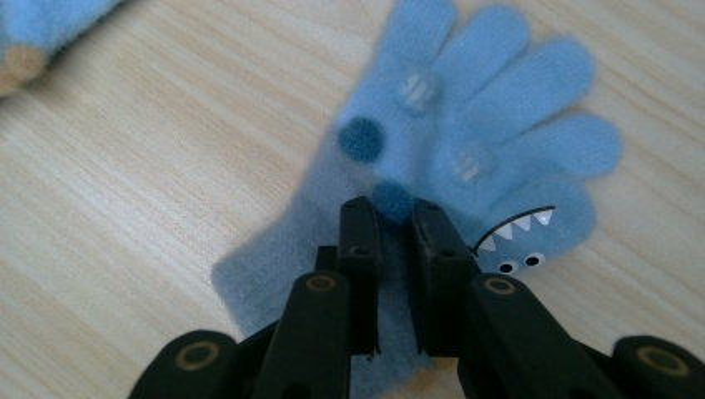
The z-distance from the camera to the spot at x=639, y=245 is 10.5 centimeters.
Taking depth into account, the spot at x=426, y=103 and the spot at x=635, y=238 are 7.5 centimeters apart.
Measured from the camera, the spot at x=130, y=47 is 11.7 centimeters away.
